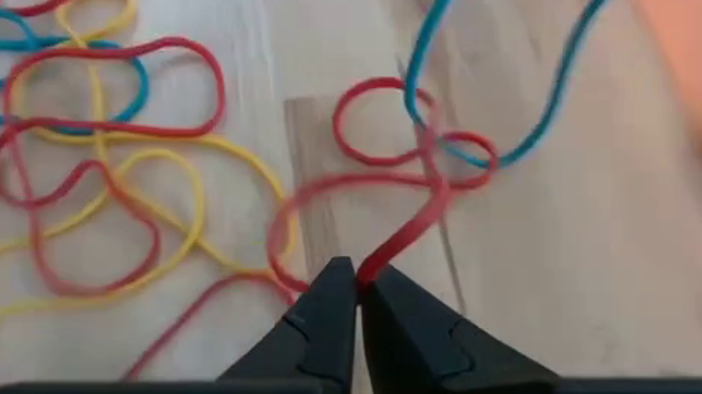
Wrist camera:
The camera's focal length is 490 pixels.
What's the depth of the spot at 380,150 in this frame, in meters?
0.166 meters.
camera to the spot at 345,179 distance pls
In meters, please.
0.160 meters.
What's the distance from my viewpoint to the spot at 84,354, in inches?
5.1 inches.
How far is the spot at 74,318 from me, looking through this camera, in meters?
0.132 meters.
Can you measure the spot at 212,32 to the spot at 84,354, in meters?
0.114 meters.
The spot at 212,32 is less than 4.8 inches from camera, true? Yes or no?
No.
